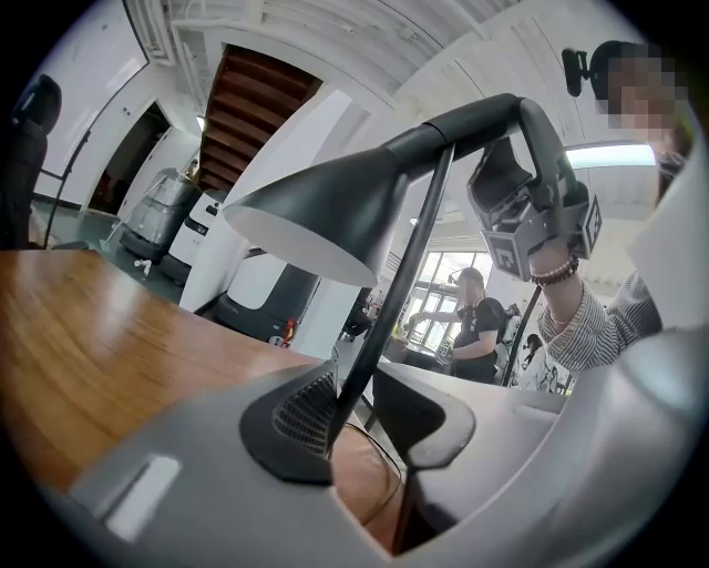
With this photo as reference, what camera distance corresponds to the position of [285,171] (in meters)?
1.563

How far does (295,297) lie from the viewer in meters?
1.355

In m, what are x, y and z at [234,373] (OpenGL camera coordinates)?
(-0.282, -0.213, -0.314)

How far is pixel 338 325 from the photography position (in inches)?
42.98

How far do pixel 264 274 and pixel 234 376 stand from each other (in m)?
1.093

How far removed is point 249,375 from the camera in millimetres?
339

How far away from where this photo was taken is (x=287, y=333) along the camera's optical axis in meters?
1.337

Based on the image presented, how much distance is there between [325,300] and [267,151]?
1149mm

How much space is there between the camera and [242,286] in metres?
1.210

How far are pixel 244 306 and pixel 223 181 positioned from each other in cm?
232.5

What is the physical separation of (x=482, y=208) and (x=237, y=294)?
1526 millimetres

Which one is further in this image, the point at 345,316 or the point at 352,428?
the point at 345,316

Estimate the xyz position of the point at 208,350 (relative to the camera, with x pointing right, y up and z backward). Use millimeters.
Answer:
(-367, -170, -325)

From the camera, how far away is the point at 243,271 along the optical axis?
4.039 feet

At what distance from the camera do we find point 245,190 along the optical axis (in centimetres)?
92.9

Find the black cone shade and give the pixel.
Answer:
(321, 216)

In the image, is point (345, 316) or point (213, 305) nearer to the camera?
point (345, 316)
